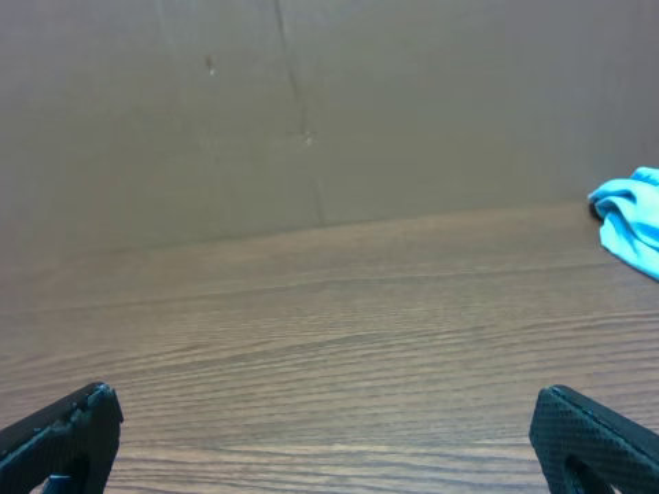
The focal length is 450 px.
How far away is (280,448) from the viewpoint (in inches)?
12.40

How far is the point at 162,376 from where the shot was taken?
40.8 centimetres

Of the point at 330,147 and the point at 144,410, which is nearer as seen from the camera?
the point at 144,410

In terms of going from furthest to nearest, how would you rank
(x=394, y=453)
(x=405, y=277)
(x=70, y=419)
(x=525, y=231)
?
(x=525, y=231) → (x=405, y=277) → (x=394, y=453) → (x=70, y=419)

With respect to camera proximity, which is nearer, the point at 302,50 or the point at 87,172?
the point at 302,50

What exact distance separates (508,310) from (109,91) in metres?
0.554

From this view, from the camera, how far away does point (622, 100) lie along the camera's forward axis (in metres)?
0.532

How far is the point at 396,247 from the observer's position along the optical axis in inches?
21.87

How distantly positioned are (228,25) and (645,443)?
575 mm

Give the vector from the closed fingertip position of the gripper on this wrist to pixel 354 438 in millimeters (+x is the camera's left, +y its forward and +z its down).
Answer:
(-19, 217, 100)

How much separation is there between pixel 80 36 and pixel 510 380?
617 mm

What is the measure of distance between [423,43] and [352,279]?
289 mm

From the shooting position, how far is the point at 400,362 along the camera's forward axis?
37.0 centimetres

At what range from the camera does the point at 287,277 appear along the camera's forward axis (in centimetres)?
53.4

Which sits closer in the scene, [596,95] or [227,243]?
[596,95]

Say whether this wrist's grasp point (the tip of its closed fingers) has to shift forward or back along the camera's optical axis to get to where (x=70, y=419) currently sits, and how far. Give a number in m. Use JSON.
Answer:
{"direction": "back", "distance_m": 0.018}

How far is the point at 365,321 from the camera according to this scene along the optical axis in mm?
429

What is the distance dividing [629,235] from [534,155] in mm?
170

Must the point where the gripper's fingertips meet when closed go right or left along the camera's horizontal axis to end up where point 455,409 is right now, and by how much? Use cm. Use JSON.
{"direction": "right", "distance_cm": 9.1}

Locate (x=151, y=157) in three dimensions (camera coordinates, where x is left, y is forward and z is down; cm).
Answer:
(25.0, 62.2, -12.6)

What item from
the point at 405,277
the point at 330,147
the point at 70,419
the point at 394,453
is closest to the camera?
the point at 70,419

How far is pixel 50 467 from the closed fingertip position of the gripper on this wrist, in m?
0.050

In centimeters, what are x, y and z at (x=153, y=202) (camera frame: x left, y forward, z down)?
(26.2, 65.7, -6.6)

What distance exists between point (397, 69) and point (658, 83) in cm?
30.5

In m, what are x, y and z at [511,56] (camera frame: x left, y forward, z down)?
(-0.214, 0.520, -0.223)

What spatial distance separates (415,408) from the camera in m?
0.326

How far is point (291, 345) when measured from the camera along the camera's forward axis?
0.418 meters
